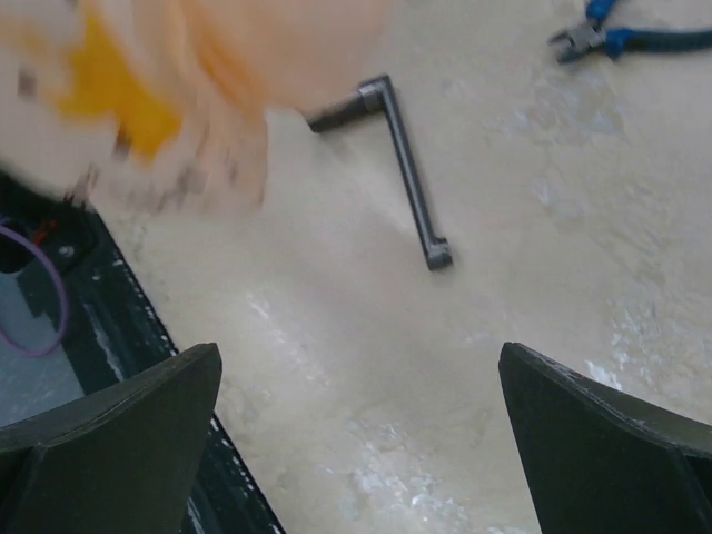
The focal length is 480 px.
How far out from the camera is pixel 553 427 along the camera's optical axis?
0.344ft

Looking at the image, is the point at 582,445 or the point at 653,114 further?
the point at 653,114

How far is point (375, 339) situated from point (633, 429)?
0.348m

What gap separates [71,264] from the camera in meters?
0.550

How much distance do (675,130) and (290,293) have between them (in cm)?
35.3

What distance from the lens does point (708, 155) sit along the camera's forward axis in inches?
14.44

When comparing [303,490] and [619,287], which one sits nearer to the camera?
[619,287]

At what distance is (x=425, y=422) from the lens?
1.292 feet

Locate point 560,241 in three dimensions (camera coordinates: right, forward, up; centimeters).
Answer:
(16.6, 38.9, 2.0)

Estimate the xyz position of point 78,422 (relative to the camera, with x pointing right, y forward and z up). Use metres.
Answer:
(-0.048, 0.083, -0.027)

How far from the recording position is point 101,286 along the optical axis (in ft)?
1.745

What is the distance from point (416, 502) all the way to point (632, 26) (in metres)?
0.438

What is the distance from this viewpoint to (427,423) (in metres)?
0.393

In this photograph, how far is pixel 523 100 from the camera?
42.5cm

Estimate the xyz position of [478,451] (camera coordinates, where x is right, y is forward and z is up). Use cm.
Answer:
(9.7, 37.6, -14.5)

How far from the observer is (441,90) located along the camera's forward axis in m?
0.453

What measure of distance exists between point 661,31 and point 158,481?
465 millimetres

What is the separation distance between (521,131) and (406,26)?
16.5 cm

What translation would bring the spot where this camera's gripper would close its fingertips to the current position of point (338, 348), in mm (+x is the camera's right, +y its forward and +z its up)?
(-16, 284, -45)

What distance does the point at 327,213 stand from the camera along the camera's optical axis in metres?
0.464

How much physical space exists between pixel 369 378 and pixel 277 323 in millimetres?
105

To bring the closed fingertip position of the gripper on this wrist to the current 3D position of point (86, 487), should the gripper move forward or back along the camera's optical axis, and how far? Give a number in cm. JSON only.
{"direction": "back", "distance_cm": 7.0}

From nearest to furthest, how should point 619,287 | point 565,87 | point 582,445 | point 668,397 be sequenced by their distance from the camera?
point 582,445 < point 668,397 < point 619,287 < point 565,87

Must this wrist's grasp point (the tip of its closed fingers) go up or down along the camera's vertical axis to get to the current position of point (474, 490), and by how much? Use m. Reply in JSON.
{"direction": "down", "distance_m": 0.146}

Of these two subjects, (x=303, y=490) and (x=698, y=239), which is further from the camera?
(x=303, y=490)

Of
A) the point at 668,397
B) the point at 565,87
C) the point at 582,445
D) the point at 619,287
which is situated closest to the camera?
the point at 582,445

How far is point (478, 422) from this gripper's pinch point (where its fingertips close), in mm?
269
